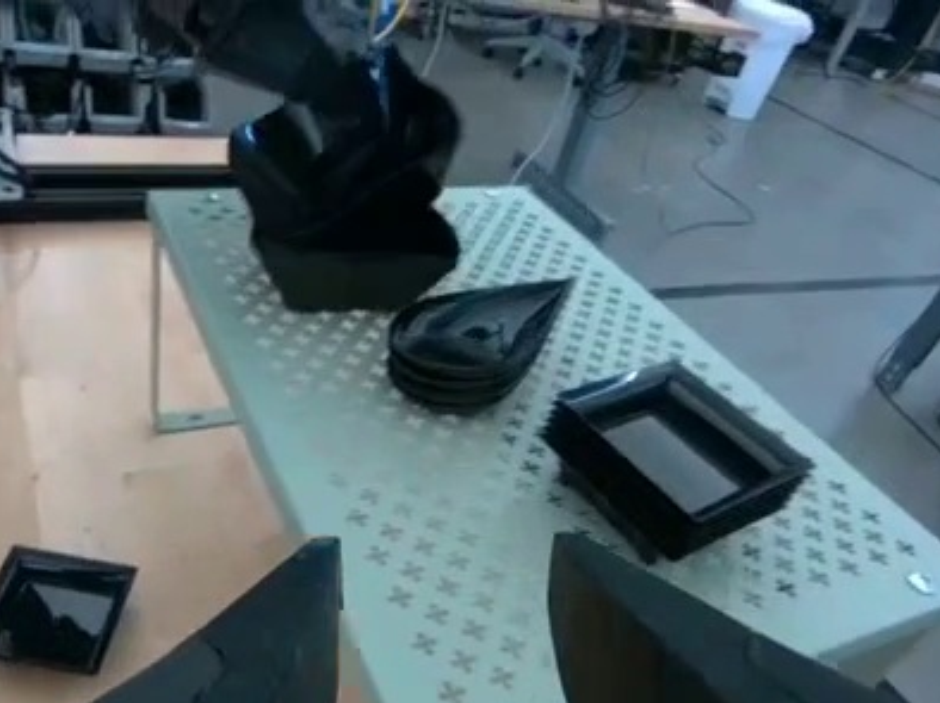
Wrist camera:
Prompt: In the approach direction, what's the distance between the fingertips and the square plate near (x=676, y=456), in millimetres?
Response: 131 mm more.

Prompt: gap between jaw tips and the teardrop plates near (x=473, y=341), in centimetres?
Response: I estimate 19.4 cm.

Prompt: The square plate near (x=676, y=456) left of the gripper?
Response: nope

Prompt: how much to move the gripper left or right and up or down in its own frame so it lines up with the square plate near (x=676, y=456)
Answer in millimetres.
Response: You'd move 88 mm right and 36 mm down.

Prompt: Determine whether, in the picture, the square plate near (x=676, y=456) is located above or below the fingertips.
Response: The square plate near (x=676, y=456) appears above the fingertips in the picture.

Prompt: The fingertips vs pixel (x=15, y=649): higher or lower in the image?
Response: The fingertips are higher in the image.

